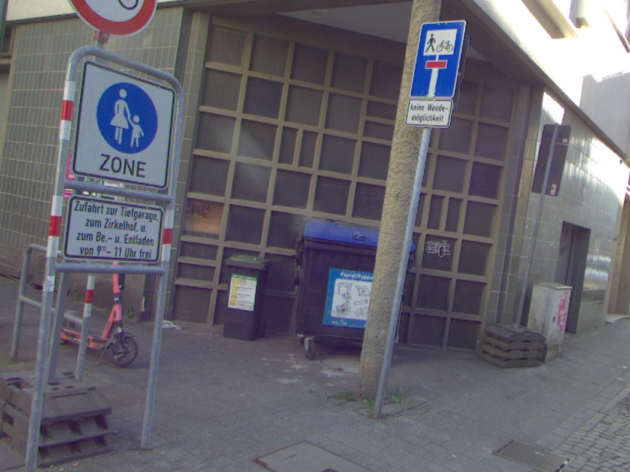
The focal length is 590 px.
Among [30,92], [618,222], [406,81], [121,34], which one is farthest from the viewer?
[618,222]

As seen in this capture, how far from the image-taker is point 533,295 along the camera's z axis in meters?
8.20

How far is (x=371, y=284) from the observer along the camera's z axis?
6351 mm

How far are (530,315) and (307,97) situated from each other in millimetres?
4123

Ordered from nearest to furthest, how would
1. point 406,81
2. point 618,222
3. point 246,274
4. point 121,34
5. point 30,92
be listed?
point 121,34 < point 406,81 < point 246,274 < point 30,92 < point 618,222

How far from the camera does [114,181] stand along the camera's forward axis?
331 cm

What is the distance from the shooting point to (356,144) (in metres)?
7.42

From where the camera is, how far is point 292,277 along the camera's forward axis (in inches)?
294

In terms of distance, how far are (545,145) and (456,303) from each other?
7.48 feet

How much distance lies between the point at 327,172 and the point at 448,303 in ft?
7.51

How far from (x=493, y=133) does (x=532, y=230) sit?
4.58 feet

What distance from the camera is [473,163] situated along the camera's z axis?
7528mm

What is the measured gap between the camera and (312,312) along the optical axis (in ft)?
20.6

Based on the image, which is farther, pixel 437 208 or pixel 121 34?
pixel 437 208

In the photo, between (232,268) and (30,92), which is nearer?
(232,268)

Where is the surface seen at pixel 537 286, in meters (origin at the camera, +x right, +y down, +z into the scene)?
(3.05, 0.67, 7.84)

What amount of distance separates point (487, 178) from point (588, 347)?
3.88 metres

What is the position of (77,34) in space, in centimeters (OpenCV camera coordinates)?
(-322, -266, 843)

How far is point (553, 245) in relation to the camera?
868 cm

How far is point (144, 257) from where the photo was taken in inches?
138

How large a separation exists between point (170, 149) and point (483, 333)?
214 inches

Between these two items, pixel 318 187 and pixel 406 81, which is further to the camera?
pixel 318 187

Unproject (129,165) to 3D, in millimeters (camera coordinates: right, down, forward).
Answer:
(-1020, -382, 3413)
